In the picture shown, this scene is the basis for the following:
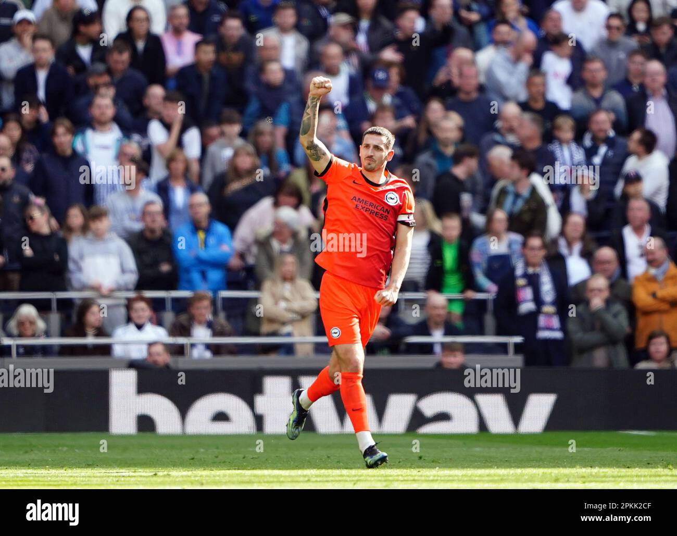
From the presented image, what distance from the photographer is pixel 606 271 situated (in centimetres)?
1513

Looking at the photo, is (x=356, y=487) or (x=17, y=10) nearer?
(x=356, y=487)

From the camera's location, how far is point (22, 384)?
1332 centimetres

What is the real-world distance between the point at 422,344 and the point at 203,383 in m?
2.73

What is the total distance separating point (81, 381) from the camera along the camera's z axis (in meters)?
13.4

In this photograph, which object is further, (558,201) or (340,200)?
(558,201)

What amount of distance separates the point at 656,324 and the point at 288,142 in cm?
509

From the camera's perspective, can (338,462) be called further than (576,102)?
No

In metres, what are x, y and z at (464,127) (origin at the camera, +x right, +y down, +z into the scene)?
(1.66, -1.85, 16.72)

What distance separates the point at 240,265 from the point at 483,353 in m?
3.03

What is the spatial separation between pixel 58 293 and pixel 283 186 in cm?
286

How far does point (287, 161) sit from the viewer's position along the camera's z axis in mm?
15898

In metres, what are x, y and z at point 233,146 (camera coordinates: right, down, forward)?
(-1.28, -1.48, 15.52)

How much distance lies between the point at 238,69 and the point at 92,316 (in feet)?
14.0

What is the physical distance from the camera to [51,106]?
16016 mm

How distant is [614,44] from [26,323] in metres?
8.96

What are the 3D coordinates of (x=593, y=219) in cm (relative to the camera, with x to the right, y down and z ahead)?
(323, -61, 1608)

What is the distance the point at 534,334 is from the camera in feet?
48.3

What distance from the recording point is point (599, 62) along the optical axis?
55.9ft

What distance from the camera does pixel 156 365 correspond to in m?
13.7

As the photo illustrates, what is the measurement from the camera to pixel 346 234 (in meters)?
9.52
